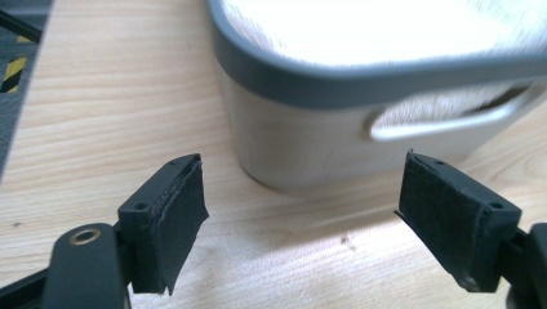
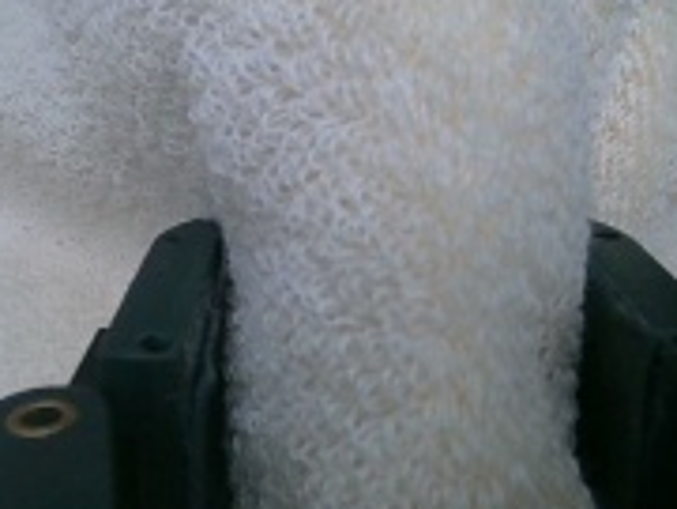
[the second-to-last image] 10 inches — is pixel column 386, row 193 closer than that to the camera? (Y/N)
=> Y.
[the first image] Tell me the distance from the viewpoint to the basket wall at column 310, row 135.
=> 4.5 inches or so.
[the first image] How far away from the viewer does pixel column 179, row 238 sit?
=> The camera is 3.1 inches from pixel column 179, row 238.
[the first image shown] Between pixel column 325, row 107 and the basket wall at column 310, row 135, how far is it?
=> roughly 0.9 inches
